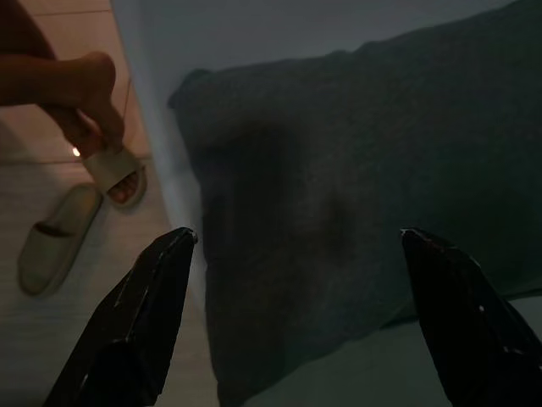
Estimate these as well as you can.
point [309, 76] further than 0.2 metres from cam yep
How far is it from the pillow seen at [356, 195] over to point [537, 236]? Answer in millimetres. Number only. 131
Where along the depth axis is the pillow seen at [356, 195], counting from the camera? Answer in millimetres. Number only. 212
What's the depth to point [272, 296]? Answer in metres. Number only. 0.22
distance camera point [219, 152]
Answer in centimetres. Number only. 24
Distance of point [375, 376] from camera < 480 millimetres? yep
